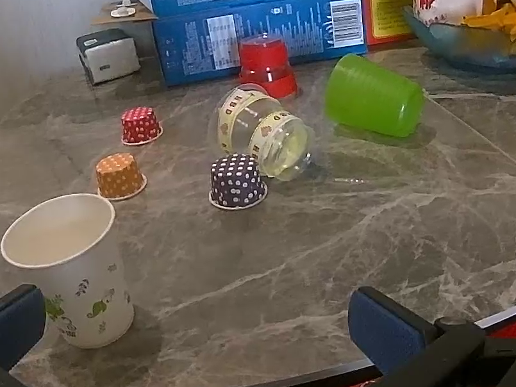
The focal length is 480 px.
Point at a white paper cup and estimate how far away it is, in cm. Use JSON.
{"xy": [51, 245], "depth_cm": 29.8}
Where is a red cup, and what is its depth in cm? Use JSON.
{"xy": [261, 54], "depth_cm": 56.2}
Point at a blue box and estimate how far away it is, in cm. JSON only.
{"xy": [197, 45], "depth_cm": 66.7}
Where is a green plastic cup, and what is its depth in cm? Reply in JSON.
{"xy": [368, 97], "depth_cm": 43.4}
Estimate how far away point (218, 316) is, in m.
0.30
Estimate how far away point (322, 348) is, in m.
0.26
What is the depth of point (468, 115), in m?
0.46
